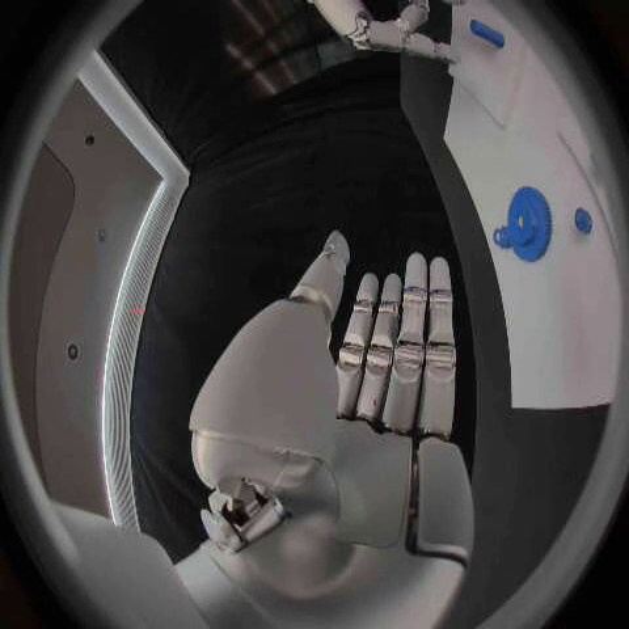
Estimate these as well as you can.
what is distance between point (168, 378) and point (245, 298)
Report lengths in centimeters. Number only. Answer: 64.7
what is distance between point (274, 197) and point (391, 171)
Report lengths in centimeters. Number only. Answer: 59.8
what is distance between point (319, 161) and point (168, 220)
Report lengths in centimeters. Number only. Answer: 132.7
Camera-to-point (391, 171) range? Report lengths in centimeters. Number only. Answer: 70.7
